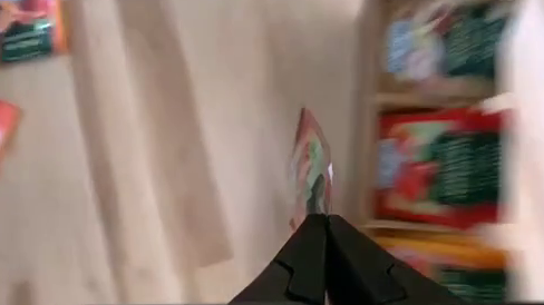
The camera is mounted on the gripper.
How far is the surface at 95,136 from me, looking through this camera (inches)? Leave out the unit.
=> 11.0
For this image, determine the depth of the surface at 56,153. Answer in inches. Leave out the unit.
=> 11.0
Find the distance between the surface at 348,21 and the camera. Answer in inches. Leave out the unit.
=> 11.2
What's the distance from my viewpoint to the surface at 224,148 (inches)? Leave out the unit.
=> 10.7
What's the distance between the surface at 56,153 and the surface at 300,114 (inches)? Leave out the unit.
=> 7.3
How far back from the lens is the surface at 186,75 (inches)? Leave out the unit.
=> 11.2
